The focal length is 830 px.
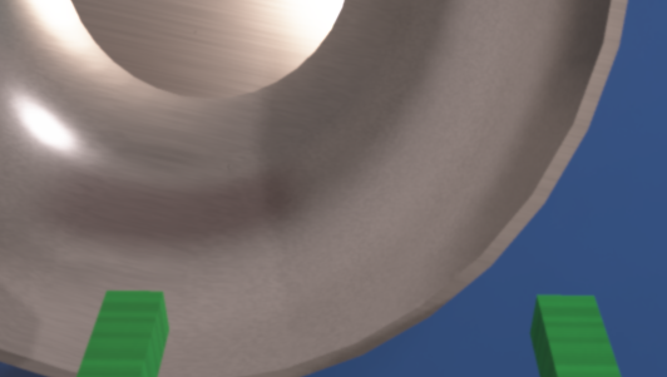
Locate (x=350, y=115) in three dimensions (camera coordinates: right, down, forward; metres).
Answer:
(0.004, -0.019, 0.217)

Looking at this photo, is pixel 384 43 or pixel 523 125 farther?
pixel 384 43

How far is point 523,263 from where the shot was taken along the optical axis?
0.232 m

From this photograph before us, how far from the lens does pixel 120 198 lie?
0.222 m

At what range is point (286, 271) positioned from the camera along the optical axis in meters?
0.206

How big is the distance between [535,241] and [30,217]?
0.134 meters

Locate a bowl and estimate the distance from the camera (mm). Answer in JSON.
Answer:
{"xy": [201, 90], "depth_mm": 225}

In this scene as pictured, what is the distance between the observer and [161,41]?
22.2 cm

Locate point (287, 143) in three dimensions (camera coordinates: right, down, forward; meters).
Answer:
(-0.012, -0.012, 0.222)

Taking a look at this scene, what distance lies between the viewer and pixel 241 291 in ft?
0.675

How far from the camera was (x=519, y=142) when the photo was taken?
0.585 feet

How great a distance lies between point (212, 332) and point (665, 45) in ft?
0.443

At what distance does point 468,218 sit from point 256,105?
0.233 feet

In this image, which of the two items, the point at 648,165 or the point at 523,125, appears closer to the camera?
the point at 523,125

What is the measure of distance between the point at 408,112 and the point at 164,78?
6.7 cm

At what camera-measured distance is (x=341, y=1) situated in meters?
0.215

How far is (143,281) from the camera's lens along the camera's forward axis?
0.689 ft
